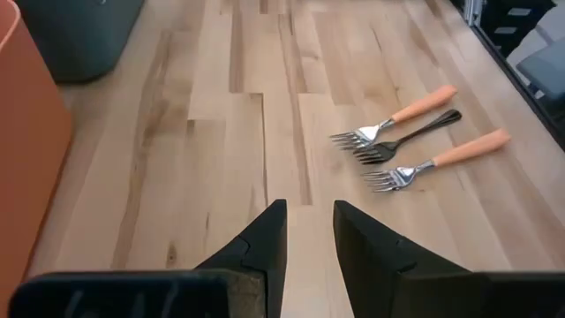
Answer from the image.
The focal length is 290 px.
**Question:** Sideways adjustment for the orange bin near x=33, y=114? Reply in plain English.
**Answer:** The horizontal offset in the image from the tool tip to the orange bin near x=33, y=114 is 213 millimetres left.

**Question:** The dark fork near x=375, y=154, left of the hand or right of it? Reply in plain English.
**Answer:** Relative to the end effector, the dark fork near x=375, y=154 falls on the right.

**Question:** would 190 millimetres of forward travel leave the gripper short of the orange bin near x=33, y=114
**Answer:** no

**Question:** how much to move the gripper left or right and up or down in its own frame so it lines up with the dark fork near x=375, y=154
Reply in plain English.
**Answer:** To center the dark fork near x=375, y=154 on the tool axis, the gripper moves 90 millimetres right and 45 millimetres down.

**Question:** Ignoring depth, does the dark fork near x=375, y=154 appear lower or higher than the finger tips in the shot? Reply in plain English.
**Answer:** The dark fork near x=375, y=154 is higher in the shot.

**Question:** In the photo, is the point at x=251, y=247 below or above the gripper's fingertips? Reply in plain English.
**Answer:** The point at x=251, y=247 appears below the gripper's fingertips in the photo.

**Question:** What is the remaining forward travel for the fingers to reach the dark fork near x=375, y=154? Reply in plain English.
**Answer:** The along-axis distance from the fingertips to the dark fork near x=375, y=154 works out to 206 millimetres.

